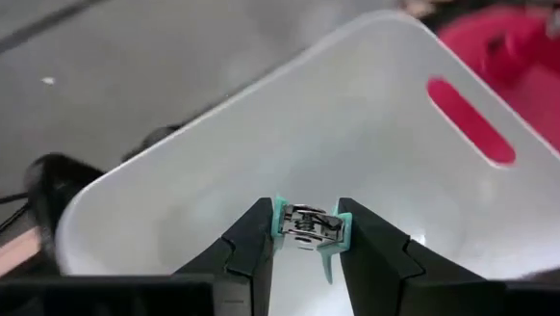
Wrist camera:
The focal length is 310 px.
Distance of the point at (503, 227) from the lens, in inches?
6.6 inches
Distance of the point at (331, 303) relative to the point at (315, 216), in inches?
4.8 inches
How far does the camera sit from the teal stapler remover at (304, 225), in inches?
3.5 inches
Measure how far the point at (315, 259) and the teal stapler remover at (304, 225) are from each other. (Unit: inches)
4.5 inches
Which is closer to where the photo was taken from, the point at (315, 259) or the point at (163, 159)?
the point at (163, 159)
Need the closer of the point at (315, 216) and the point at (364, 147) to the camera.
the point at (315, 216)
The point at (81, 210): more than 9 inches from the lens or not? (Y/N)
N
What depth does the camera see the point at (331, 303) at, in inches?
7.3 inches
